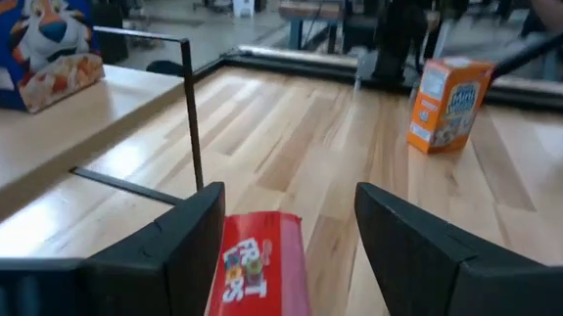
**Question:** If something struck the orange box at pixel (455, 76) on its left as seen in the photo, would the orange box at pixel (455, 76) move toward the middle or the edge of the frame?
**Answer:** the edge

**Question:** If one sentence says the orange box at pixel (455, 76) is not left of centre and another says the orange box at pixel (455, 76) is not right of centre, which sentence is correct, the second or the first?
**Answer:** the first

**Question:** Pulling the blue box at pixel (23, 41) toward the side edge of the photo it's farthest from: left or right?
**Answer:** right

